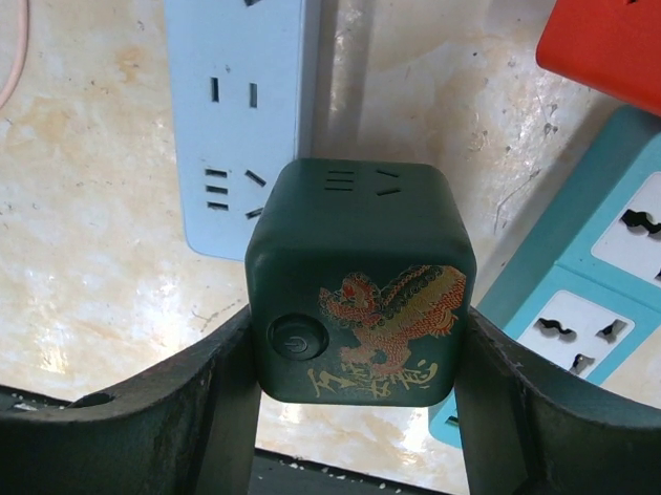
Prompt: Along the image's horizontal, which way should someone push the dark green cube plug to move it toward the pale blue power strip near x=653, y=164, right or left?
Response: right

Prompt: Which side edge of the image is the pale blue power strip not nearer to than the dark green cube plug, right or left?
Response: left

